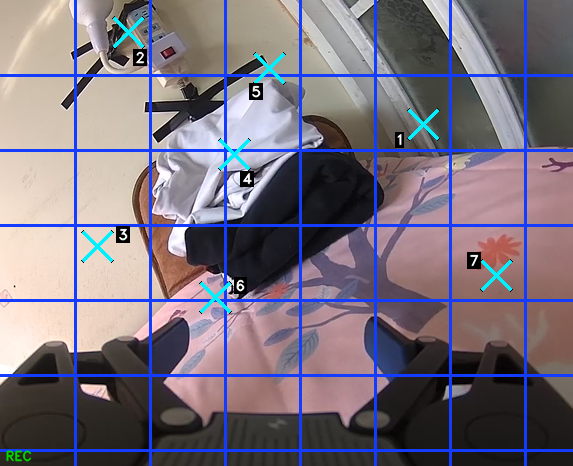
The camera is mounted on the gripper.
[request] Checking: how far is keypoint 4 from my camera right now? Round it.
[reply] Maybe 32 centimetres.
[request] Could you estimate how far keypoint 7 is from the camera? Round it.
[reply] Approximately 15 centimetres.
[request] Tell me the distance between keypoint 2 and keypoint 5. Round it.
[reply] It comes to 26 centimetres.
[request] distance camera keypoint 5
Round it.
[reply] Its depth is about 54 centimetres.
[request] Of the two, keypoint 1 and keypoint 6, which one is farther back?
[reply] I think keypoint 1.
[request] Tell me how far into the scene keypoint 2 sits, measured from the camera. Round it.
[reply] The depth is 43 centimetres.
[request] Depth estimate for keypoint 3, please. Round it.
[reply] It's about 49 centimetres away.
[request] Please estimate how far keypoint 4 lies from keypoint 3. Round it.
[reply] 32 centimetres or so.
